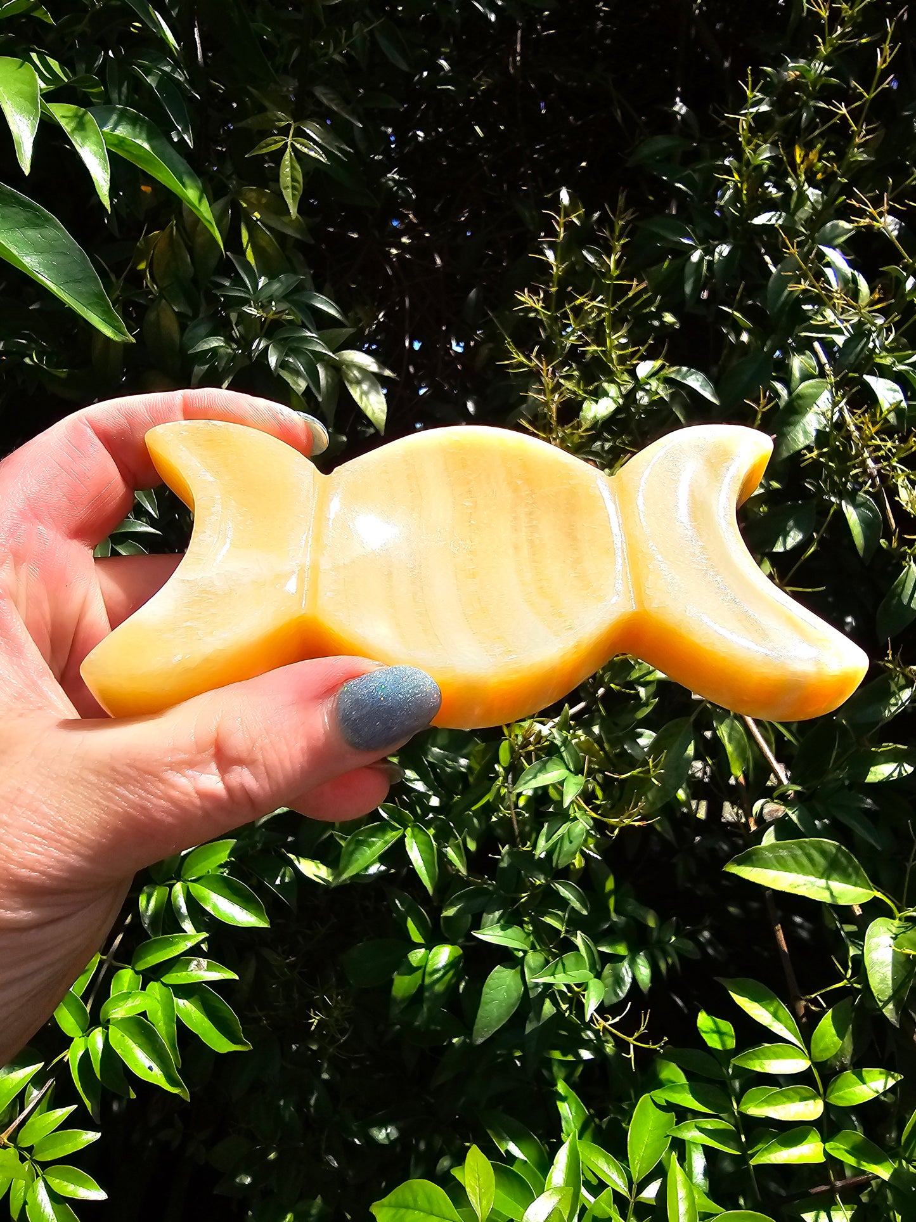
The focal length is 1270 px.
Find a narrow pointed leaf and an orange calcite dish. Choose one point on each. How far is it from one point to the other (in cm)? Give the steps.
Narrow pointed leaf: at (154, 158), depth ≈ 26.0 cm
Orange calcite dish: at (473, 573), depth ≈ 24.9 cm
Difference in the image plane ≈ 10.7 cm
Depth difference = 26.0 - 24.9 = 1.1 cm
Total distance = √(difference in the image plane² + depth difference²) = √(10.7² + 1.1²) = 10.8 cm
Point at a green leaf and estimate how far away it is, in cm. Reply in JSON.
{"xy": [806, 870], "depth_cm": 28.5}
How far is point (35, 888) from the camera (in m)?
0.230
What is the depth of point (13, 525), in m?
0.278
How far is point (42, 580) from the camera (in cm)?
27.8
